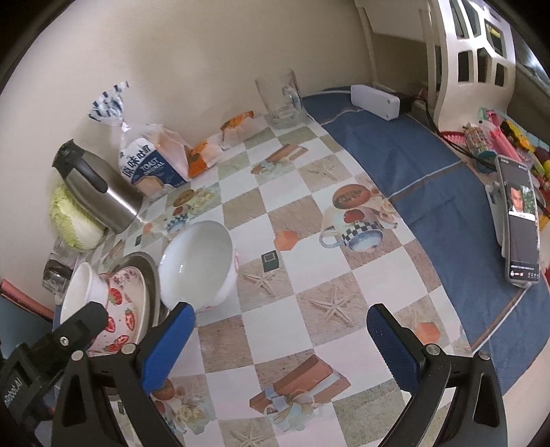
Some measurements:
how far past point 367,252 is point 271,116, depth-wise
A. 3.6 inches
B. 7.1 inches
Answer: B
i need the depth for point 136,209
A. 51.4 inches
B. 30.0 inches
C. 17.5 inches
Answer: C
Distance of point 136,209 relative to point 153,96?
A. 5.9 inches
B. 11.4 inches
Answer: B
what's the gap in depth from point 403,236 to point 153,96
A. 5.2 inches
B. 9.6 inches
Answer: A
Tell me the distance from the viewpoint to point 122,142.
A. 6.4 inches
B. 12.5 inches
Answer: B
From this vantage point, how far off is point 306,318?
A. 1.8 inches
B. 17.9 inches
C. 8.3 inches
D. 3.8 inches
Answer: C
